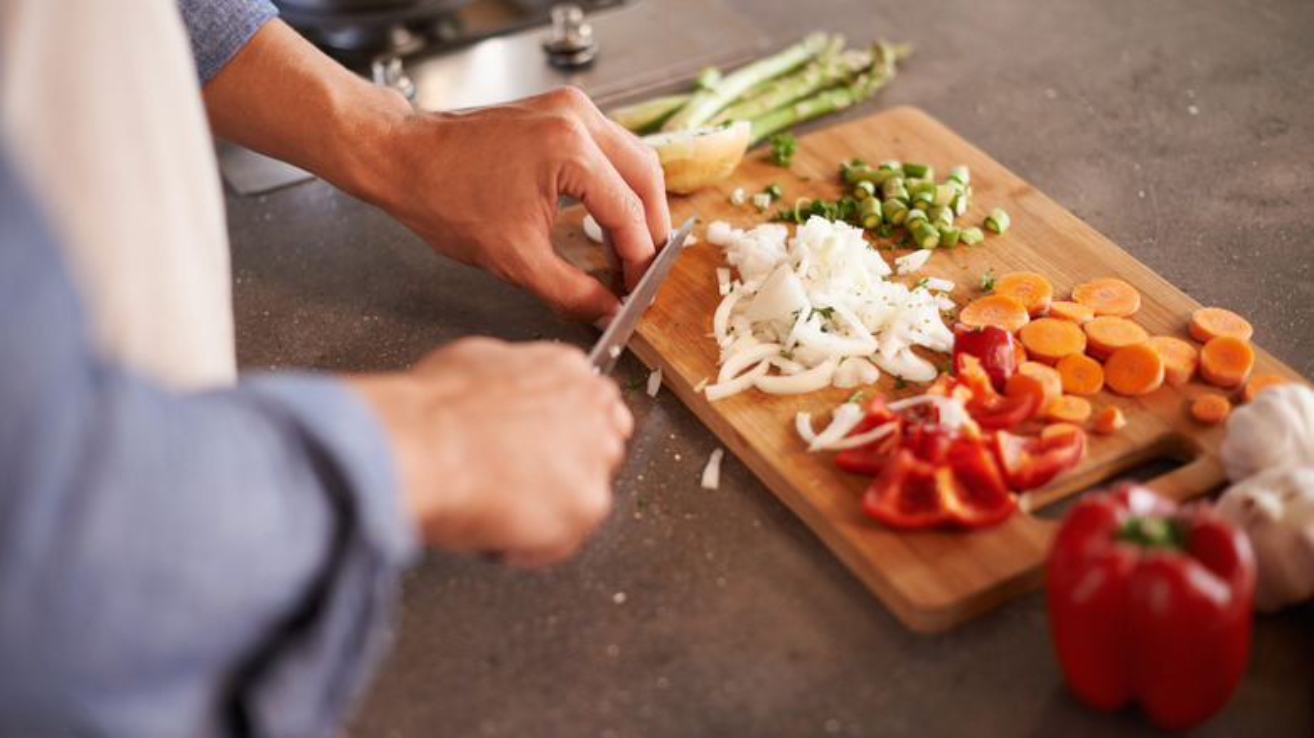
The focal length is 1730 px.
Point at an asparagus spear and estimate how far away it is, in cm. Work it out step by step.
Pixel: (743, 81)
Edges: (662, 128), (826, 34)
Span in the image = √((826 - 662)² + (128 - 34)²) = 189 px
True span ≈ 12.1 cm
Distance from the camera = focal length × true span / span in the image = 1730 × 12.1 / 189 = 110.8 cm
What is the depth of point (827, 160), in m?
1.028
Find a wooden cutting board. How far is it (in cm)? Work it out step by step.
Pixel: (833, 492)
Edges: (570, 209), (1217, 487)
Span in the image = √((1217 - 570)² + (487 - 209)²) = 704 px
True span ≈ 33.9 cm
Distance from the camera = focal length × true span / span in the image = 1730 × 33.9 / 704 = 83.3 cm
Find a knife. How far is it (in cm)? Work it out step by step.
Pixel: (637, 302)
Edges: (595, 371), (694, 213)
Span in the image = √((694 - 595)² + (371 - 213)²) = 186 px
True span ≈ 9.2 cm
Distance from the camera = focal length × true span / span in the image = 1730 × 9.2 / 186 = 85.6 cm
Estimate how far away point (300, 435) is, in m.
0.629
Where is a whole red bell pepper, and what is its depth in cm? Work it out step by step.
Pixel: (1149, 604)
Edges: (1112, 489), (1191, 725)
Span in the image = √((1191 - 1112)² + (725 - 489)²) = 249 px
True span ≈ 9.7 cm
Distance from the camera = focal length × true span / span in the image = 1730 × 9.7 / 249 = 67.4 cm
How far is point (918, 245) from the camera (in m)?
0.947
